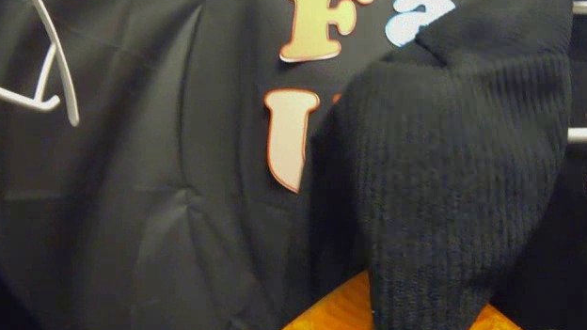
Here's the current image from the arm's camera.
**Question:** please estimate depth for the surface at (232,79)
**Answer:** 862 millimetres

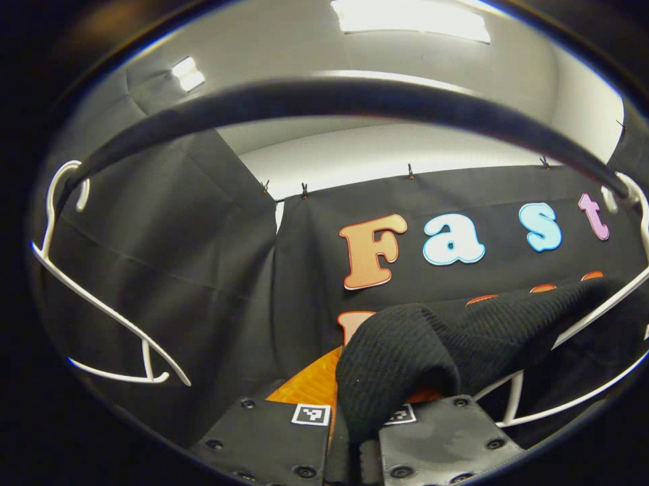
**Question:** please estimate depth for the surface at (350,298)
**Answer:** 731 millimetres

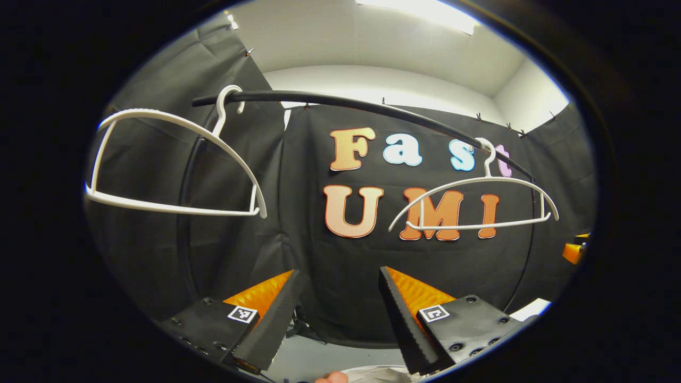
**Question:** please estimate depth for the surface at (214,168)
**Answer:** 498 millimetres

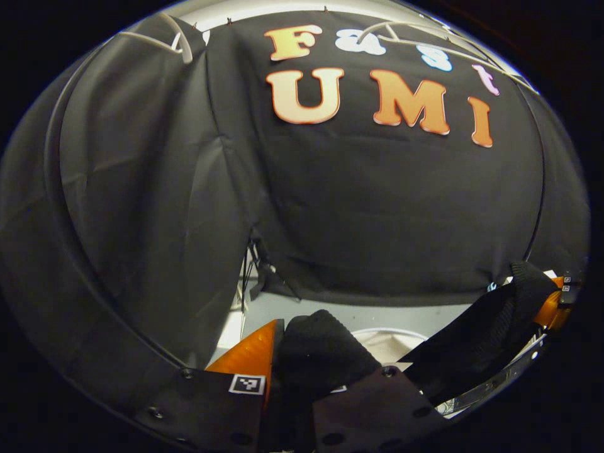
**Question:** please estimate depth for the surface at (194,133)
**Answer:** 617 millimetres

